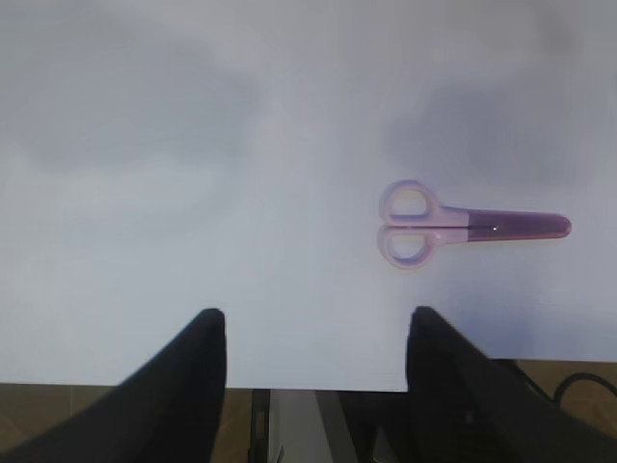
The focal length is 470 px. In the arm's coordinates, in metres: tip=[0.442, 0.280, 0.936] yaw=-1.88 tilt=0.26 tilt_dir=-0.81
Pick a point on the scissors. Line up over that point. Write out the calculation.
Scissors: at (442, 224)
Spot straight below the gripper: (278, 234)
Gap right in the image: about 0.103 m
Gap up in the image: about 0.006 m
Image right, in the arm's axes = (cos(yaw), sin(yaw)) = (cos(-1.88), sin(-1.88)) = (-0.304, -0.953)
Image up, in the arm's axes = (-sin(yaw), cos(yaw)) = (0.953, -0.304)
Move = gap right * image right + gap up * image up = 0.103 * (-0.304, -0.953) + 0.006 * (0.953, -0.304) = (-0.026, -0.100) m
Goal = tip + move = (0.442, 0.280) + (-0.026, -0.100) = (0.416, 0.180) m
Length of the move = sqrt((-0.026)^2 + (-0.100)^2) = 0.103 m
Lined up to begin with (within 0.02 m)? 0.103 >= 0.02, so no
